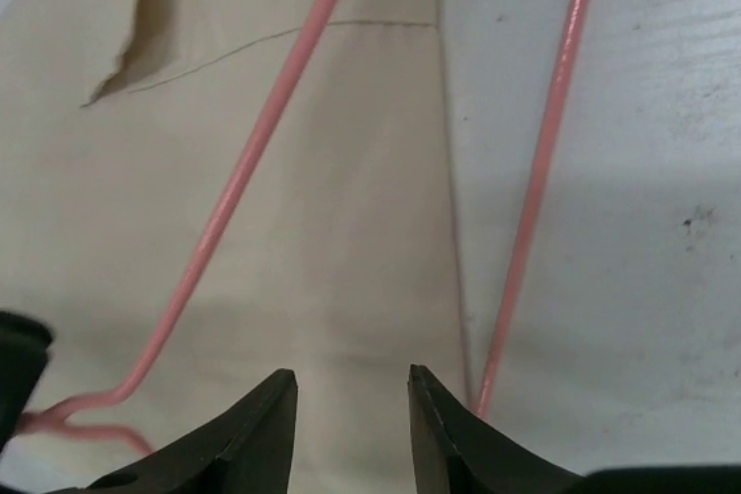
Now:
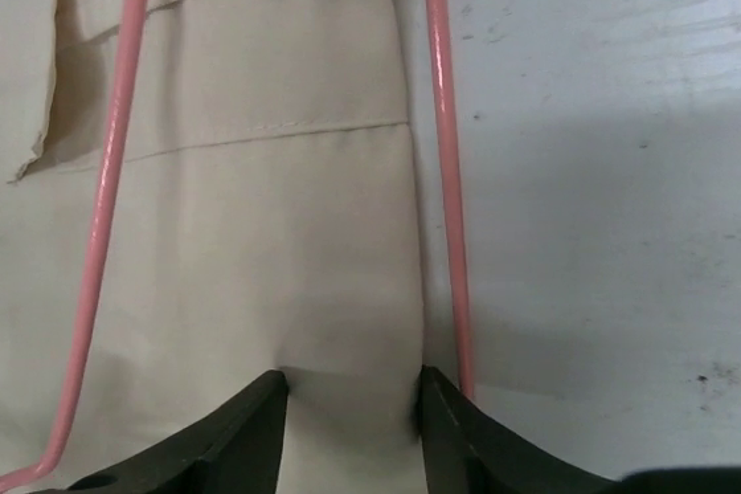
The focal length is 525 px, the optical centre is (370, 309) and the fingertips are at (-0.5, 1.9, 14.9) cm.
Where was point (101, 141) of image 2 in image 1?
[171, 55]
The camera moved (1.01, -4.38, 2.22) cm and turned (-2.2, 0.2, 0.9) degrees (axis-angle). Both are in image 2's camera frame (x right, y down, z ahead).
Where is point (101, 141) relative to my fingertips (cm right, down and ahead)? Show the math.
Match in image 1: (171, 55)
Lens distortion: small
Corrected for the turn = (171, 55) rotated by (2.2, -0.2, -0.9) degrees = (161, 33)
Disparity in y = 33 - 141 = -108 px
Pixels from centre = 33 - 309 = -276 px
Depth = (focal length * move down - pixels from centre * move ahead) / disparity = (525 * (-4.38) - (-276) * 2.22) / (-108) = (-2299.5 - (-612.72)) / (-108) = -1686.78 / (-108) = 15.6 cm
Right of the camera ~ -8.1 cm
Down from the camera ~ -5.1 cm
Offset = (right, down, depth) - fingertips = (-8.1, -5.1, 15.6) - (-0.5, 1.9, 14.9) = (-7.6, -7.0, 0.7) cm
Between the fingers? no
